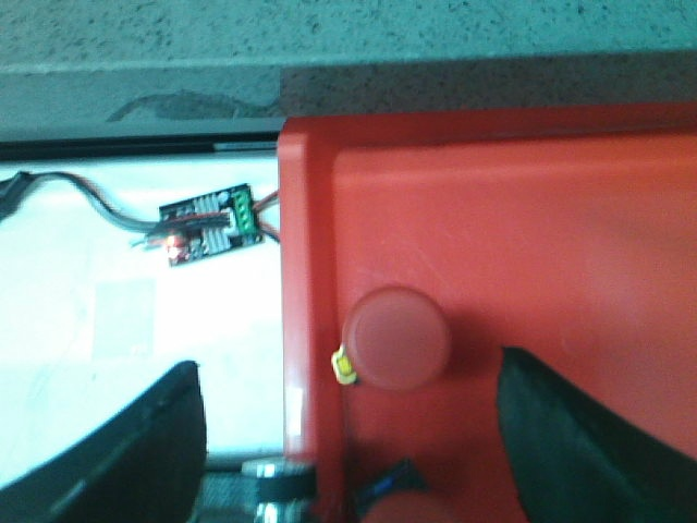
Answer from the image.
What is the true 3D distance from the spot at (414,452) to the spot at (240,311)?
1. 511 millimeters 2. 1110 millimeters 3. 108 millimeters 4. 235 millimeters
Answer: 3.
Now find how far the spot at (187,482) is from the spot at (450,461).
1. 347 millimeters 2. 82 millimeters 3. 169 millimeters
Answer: 3.
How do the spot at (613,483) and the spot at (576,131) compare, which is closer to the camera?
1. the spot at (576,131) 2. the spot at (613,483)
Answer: 2.
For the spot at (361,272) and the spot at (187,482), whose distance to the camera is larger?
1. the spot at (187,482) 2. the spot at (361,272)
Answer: 2.
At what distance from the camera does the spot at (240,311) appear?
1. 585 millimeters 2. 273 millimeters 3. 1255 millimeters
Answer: 2.
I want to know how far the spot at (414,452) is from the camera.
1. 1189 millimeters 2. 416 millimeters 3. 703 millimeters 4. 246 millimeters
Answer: 4.
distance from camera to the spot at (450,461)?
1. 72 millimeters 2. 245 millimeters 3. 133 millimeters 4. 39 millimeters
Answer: 2.
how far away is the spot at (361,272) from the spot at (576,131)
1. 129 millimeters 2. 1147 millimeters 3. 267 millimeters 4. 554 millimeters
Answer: 1.
